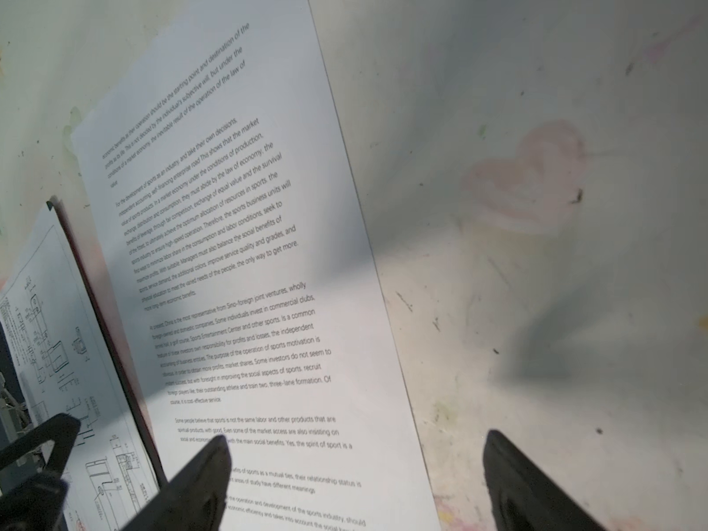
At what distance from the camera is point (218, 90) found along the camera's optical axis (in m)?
0.15

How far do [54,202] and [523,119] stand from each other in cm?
33.9

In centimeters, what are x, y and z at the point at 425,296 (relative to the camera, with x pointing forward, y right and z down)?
(11.9, 2.9, 1.2)

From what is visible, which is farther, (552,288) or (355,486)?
(355,486)

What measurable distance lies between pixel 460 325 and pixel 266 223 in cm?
10.1

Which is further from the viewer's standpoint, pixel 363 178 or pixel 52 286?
pixel 52 286

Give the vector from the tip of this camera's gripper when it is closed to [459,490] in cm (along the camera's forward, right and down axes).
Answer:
(2.8, 4.6, 3.3)

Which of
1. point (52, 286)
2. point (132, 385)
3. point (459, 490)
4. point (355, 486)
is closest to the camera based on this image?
point (459, 490)

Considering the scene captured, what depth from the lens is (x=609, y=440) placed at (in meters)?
0.10

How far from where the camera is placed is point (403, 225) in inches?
4.72

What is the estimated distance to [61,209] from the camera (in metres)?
0.24

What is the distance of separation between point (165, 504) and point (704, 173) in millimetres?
157

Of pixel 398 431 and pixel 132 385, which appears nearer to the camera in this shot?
pixel 398 431

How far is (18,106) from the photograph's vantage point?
0.832 feet

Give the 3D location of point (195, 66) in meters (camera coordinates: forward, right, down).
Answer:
(0.159, -0.083, -0.098)

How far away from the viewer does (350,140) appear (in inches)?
4.95

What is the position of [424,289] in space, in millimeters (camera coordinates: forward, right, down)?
(119, 28, 9)

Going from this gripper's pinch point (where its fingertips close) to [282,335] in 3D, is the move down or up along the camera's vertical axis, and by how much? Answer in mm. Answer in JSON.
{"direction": "up", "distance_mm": 20}

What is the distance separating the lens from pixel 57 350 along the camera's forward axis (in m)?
0.27

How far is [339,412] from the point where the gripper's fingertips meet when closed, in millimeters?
53

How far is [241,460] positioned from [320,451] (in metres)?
0.06

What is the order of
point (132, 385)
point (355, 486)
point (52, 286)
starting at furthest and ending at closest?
point (52, 286)
point (132, 385)
point (355, 486)

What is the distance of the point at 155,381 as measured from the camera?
21.2 centimetres

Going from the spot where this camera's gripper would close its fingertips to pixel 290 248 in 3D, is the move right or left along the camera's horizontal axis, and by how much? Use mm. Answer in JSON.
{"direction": "left", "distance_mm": 29}

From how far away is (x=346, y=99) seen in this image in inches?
4.91

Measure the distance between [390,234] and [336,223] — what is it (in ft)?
0.08

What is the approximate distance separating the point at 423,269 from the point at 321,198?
5.4 cm
